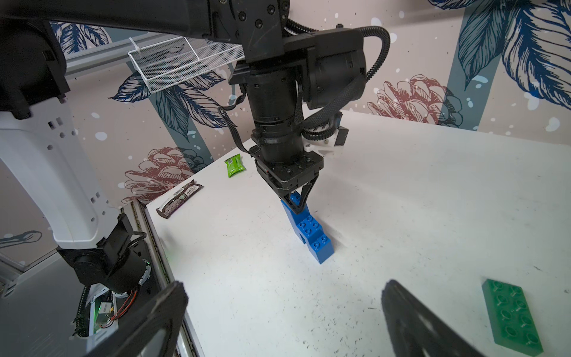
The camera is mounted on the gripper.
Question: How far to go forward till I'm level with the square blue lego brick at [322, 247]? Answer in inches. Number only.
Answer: 7.2

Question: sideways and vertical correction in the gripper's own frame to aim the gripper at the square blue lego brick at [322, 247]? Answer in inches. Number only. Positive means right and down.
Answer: 2.4, 6.1

